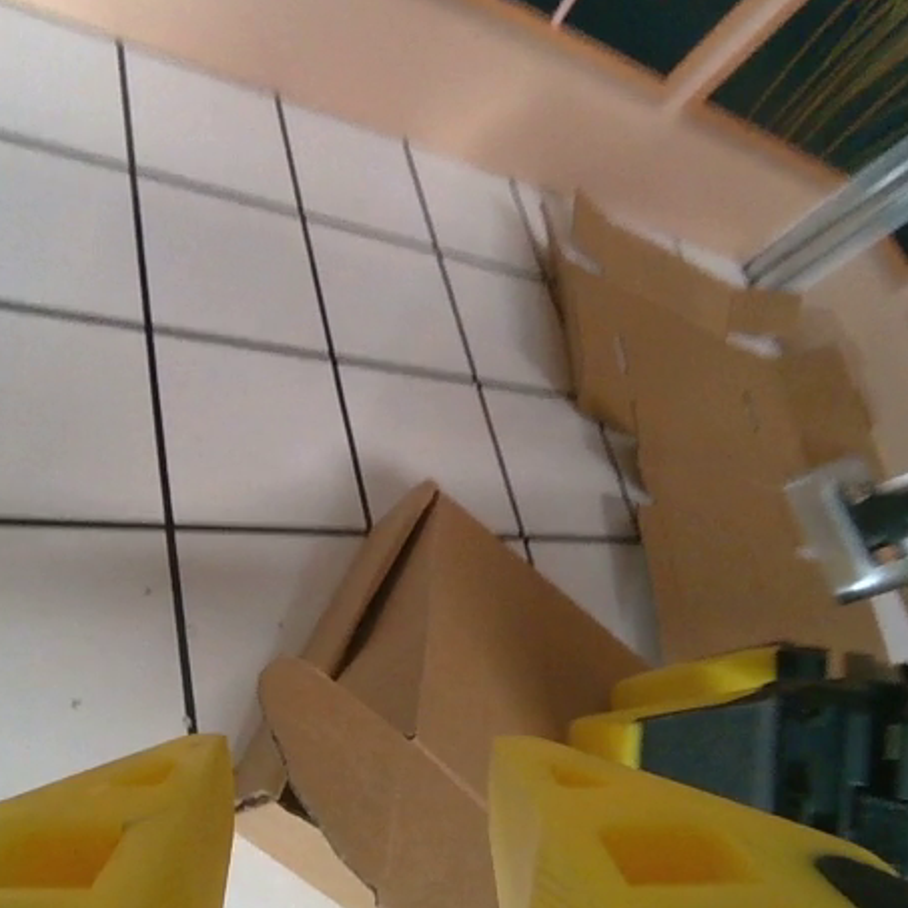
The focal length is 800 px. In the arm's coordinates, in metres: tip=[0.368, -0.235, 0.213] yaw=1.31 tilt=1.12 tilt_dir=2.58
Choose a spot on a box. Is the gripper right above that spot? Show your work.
Box: at (492, 640)
Spot straight below the gripper: (6, 899)
Gap right in the image ≈ 0.131 m
Gap up in the image ≈ 0.084 m
Image right, in the arm's axes = (cos(yaw), sin(yaw)) = (cos(1.31), sin(1.31)) = (0.258, 0.966)
Image up, in the arm's axes = (-sin(yaw), cos(yaw)) = (-0.966, 0.258)
Move = gap right × image right + gap up × image up = 0.131 × (0.258, 0.966) + 0.084 × (-0.966, 0.258) = (-0.047, 0.148) m
Goal = tip + move = (0.368, -0.235) + (-0.047, 0.148) = (0.321, -0.087) m
Length of the move = √((-0.047)² + 0.148²) = 0.155 m
Lined up (within 0.02 m)? 0.155 ≥ 0.02, so no
